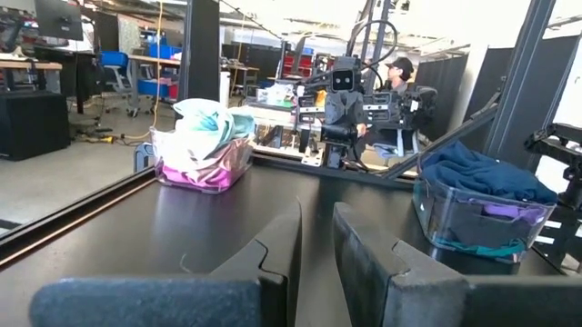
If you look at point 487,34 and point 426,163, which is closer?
point 426,163

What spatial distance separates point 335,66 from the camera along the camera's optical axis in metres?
0.590

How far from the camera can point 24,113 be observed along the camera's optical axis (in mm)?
2832

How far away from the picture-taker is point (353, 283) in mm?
81

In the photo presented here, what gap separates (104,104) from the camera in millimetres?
4579

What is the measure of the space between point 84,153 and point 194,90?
4.524ft

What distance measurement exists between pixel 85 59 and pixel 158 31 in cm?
117.5

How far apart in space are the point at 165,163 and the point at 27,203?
2.274 metres

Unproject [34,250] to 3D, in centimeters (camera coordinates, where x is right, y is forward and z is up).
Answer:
(-32.1, 36.1, -10.5)

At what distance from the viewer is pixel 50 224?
0.398m

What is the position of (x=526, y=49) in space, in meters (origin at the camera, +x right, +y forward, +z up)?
(0.505, 0.631, 0.253)

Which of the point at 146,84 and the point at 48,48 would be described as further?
the point at 146,84

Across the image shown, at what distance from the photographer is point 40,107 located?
2.967 metres

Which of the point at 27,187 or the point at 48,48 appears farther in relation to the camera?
the point at 48,48

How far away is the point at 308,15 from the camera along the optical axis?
4.032m

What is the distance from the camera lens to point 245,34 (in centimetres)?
442.2

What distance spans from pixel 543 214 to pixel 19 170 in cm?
357.1

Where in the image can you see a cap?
(401,63)
